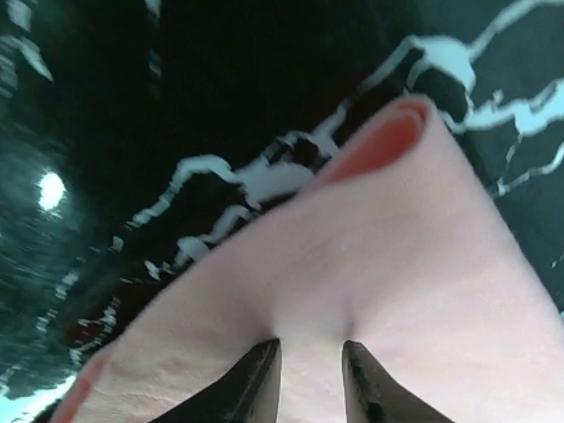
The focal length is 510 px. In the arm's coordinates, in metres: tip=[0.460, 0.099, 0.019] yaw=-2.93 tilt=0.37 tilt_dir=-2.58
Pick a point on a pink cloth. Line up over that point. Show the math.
Pink cloth: pixel (394, 257)
Where the gripper would land: (307, 347)
Offset right in the image ~ 0.024 m
Offset up in the image ~ 0.029 m
Image right, in the arm's axes = (cos(yaw), sin(yaw)) = (cos(-2.93), sin(-2.93)) = (-0.978, -0.210)
Image up, in the arm's axes = (-sin(yaw), cos(yaw)) = (0.210, -0.978)
Move = offset right * image right + offset up * image up = 0.024 * (-0.978, -0.210) + 0.029 * (0.210, -0.978) = (-0.017, -0.033) m
Target = tip + move = (0.460, 0.099) + (-0.017, -0.033) = (0.443, 0.066) m
Length of the move = sqrt((-0.017)**2 + (-0.033)**2) = 0.037 m
Lined up already (within 0.02 m)? 0.037 >= 0.02, so no
